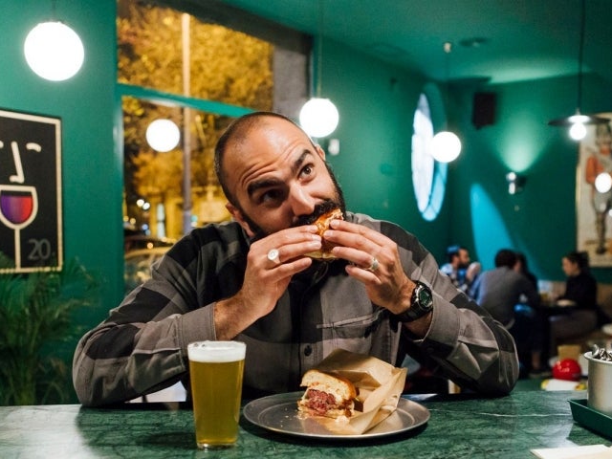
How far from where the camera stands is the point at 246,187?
1.68 m

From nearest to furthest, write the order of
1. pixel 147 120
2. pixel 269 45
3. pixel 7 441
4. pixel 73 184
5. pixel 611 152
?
1. pixel 7 441
2. pixel 73 184
3. pixel 147 120
4. pixel 269 45
5. pixel 611 152

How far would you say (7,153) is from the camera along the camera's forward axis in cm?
406

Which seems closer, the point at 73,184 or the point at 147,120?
the point at 73,184

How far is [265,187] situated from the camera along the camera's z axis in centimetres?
164

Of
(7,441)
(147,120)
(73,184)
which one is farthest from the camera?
(147,120)

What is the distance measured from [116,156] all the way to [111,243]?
703mm

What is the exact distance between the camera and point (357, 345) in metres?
1.72

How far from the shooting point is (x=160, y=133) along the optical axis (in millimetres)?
5464

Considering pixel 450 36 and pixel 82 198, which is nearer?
pixel 82 198

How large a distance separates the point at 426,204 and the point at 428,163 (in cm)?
67

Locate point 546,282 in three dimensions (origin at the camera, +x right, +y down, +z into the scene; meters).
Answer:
(3.66, 0.81, 9.36)

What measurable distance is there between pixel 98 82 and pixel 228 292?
3539 mm

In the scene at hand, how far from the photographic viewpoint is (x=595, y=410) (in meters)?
1.24

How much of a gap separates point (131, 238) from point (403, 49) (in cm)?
456

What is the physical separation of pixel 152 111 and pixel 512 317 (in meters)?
4.06

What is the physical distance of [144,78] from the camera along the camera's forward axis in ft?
17.7

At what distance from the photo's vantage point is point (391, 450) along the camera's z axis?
1.13 meters

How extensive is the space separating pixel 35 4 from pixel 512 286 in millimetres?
5072

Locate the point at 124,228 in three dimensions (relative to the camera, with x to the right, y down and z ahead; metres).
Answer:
(-1.53, -0.01, 5.13)

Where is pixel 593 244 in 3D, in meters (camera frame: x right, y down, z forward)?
(4.15, 0.21, 8.89)

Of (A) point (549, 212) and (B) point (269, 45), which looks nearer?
(B) point (269, 45)

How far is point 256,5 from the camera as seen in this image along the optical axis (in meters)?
6.25
